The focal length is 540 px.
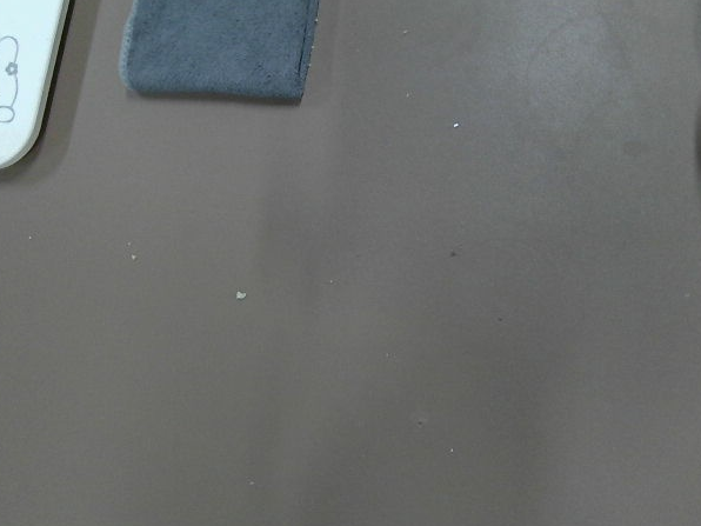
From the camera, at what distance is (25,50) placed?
0.386 m

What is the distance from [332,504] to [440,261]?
14.9 cm

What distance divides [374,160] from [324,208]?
0.137 ft

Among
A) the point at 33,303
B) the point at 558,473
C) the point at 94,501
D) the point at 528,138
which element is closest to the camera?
the point at 558,473

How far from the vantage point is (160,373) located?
338 millimetres

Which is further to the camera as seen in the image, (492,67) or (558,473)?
(492,67)

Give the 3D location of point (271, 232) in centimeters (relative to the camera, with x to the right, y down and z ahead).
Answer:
(-4.9, -1.9, 33.3)

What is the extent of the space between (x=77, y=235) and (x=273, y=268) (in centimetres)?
13.9

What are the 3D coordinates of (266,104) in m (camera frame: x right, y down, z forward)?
(-0.053, -0.101, 0.344)

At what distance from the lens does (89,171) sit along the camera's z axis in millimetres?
366

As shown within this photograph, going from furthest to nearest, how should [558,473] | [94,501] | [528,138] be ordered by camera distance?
[94,501]
[528,138]
[558,473]

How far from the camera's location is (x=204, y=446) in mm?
327

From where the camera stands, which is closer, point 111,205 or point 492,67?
point 492,67

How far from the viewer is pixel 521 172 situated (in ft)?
1.001

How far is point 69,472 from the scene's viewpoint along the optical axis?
34.3 centimetres

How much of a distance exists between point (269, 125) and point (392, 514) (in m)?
0.240

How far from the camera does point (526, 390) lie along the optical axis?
291 millimetres

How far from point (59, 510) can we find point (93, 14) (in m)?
0.330

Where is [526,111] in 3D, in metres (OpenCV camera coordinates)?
(0.101, -0.087, 0.309)

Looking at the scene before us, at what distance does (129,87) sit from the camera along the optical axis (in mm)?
358

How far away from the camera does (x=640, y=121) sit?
0.967 ft

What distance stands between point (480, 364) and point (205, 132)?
222 millimetres

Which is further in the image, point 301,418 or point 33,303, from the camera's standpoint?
point 33,303
